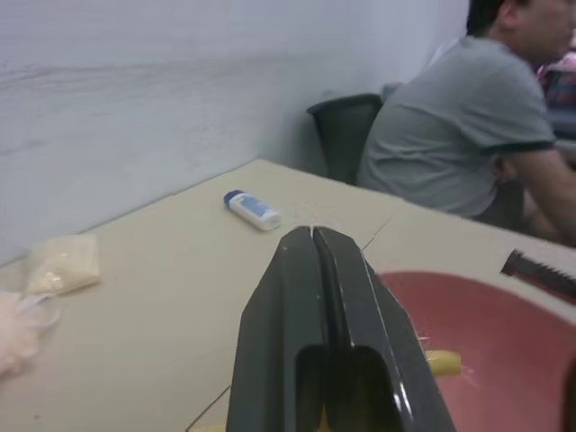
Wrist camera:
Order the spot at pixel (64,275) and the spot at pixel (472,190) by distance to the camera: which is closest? The spot at pixel (64,275).
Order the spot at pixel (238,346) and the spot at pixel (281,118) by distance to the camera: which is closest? The spot at pixel (238,346).
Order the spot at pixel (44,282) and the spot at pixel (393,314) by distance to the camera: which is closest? The spot at pixel (393,314).
